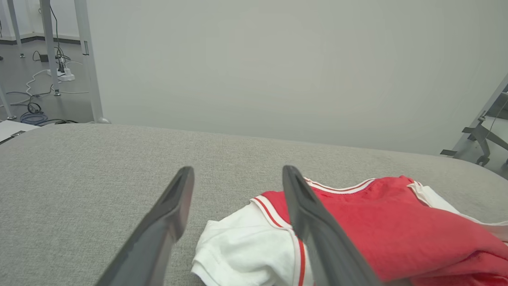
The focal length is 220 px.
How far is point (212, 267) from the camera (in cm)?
18.1
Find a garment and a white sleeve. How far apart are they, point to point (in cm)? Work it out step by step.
Garment: pixel (420, 242), depth ~ 19.2 cm
White sleeve: pixel (244, 258), depth ~ 18.9 cm
Gap across the image ~ 15.6 cm
Depth gap = 19.2 - 18.9 = 0.3 cm
Total distance = sqrt(gap across the image**2 + depth gap**2) = sqrt(15.6**2 + 0.3**2) = 15.6 cm
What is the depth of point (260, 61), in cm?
58.6
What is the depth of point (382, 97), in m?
0.645
